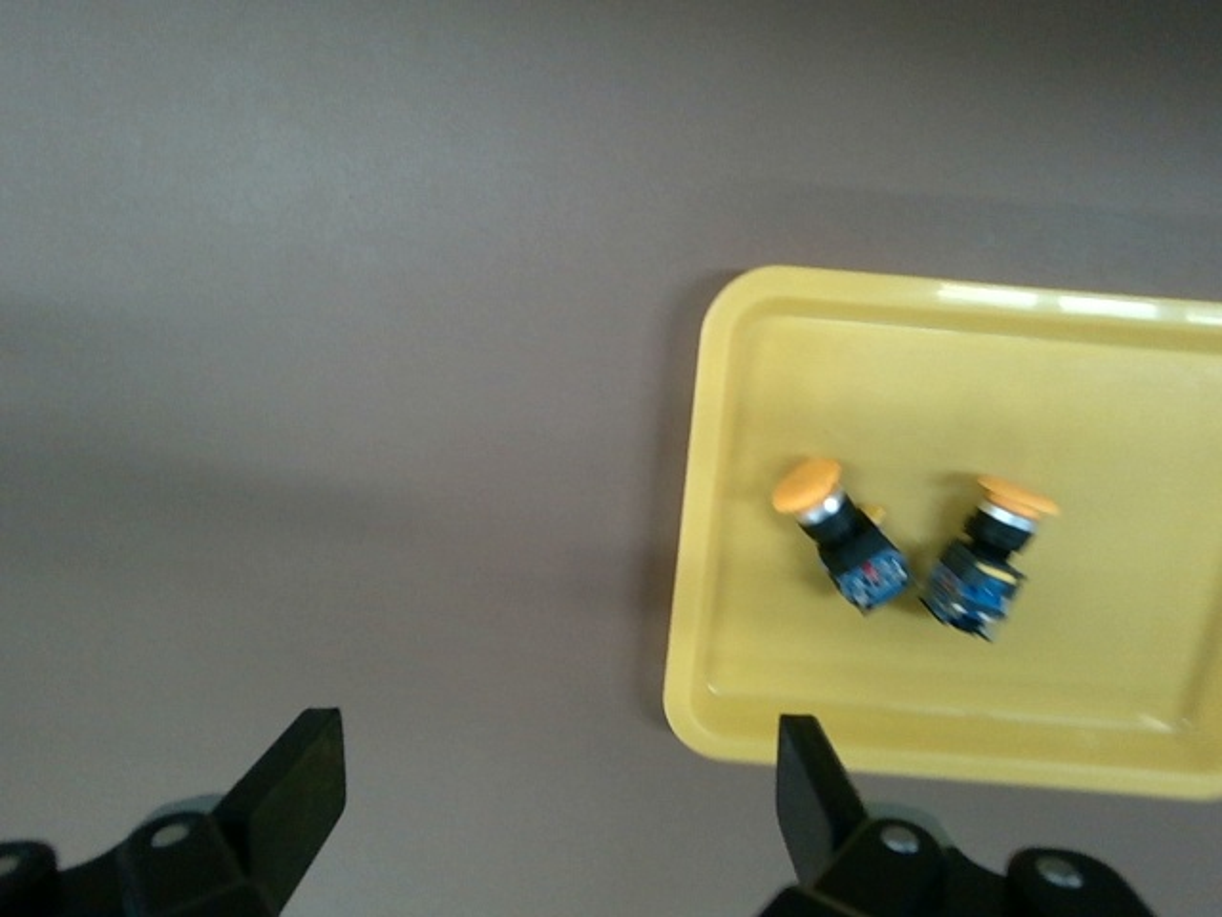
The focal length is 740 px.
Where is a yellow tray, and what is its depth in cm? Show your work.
Location: (747, 650)
Edge pixels: (939, 777), (979, 285)
Size in pixels = √((979 - 939)² + (777 - 285)²) = 494 px
Real size ≈ 26.7 cm
Distance from the camera = focal length · real size / size in pixels = 740 · 26.7 / 494 = 40.0 cm
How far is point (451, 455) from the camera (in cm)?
40.1
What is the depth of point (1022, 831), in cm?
44.2
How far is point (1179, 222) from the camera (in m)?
0.365
